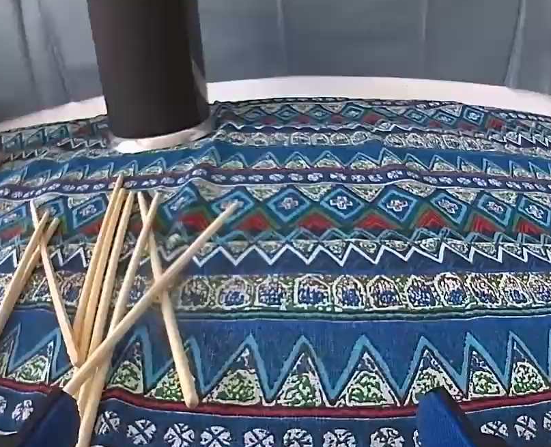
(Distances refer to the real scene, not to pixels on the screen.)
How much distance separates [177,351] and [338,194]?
0.532ft

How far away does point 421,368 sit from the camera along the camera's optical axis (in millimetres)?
157

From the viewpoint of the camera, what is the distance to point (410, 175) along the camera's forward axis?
0.991 feet

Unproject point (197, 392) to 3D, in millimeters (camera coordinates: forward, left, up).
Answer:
(151, 30, -65)

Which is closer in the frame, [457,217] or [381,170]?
[457,217]

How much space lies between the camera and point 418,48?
55.0 cm

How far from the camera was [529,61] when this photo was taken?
536 mm

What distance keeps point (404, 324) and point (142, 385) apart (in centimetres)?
11.7

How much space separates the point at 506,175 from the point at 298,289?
0.752 feet

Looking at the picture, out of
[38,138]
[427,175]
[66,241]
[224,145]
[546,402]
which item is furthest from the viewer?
[38,138]

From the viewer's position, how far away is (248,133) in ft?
1.282

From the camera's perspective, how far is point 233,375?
0.521ft

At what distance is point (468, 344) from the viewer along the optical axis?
166 millimetres

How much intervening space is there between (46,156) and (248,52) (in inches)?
12.59

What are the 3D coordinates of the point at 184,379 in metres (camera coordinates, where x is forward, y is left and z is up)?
(0.148, 0.034, -0.058)

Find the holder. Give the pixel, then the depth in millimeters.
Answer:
[149,57], 347 millimeters

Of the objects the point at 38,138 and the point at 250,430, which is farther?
the point at 38,138

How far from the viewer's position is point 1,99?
1.968ft
